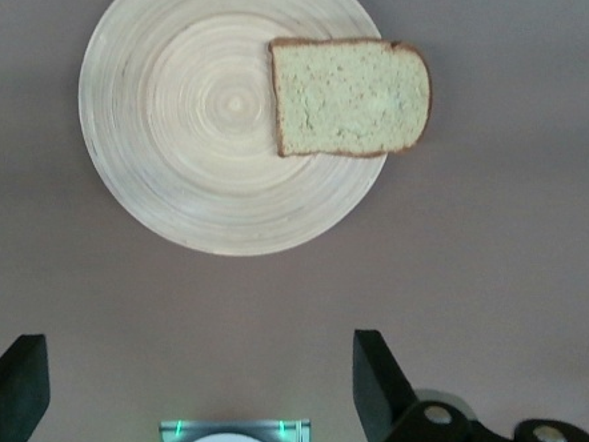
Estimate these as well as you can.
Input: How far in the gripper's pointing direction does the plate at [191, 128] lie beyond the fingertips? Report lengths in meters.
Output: Roughly 0.368 m ahead of the tips.
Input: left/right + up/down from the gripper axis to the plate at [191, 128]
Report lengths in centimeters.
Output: The alignment correction needed for the plate at [191, 128] in the end effector's frame is 3.6 cm to the left and 4.9 cm up.
